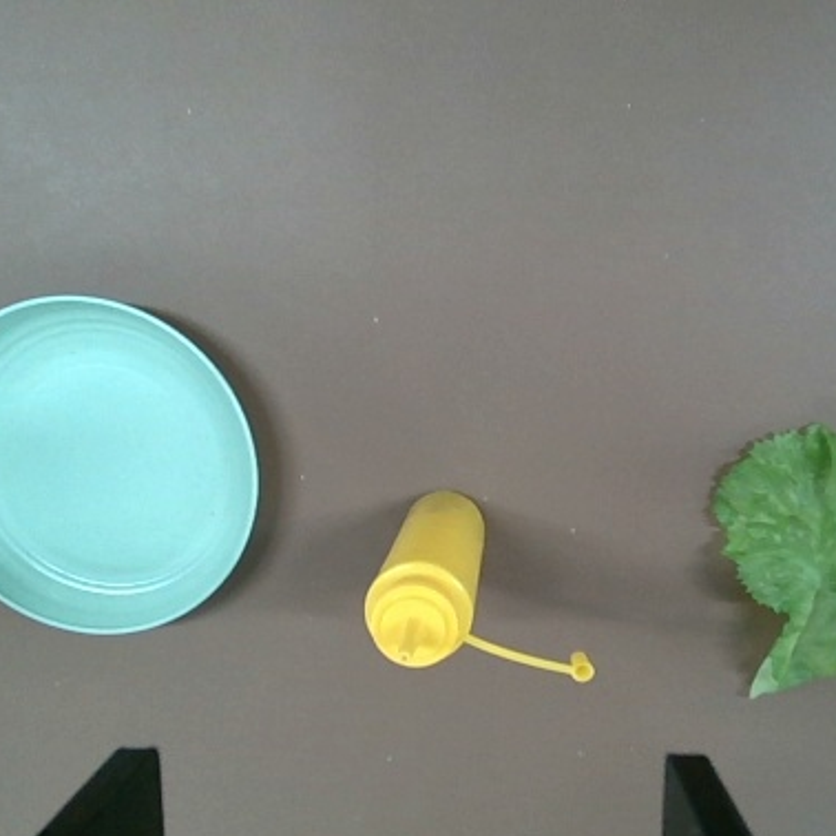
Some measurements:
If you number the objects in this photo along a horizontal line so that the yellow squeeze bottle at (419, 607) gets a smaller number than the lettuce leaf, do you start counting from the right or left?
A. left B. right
A.
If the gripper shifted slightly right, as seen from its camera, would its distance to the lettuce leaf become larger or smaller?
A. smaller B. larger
A.
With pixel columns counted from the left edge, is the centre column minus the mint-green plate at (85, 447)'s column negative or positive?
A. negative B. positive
B.
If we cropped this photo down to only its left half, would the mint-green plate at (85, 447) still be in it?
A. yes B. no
A.
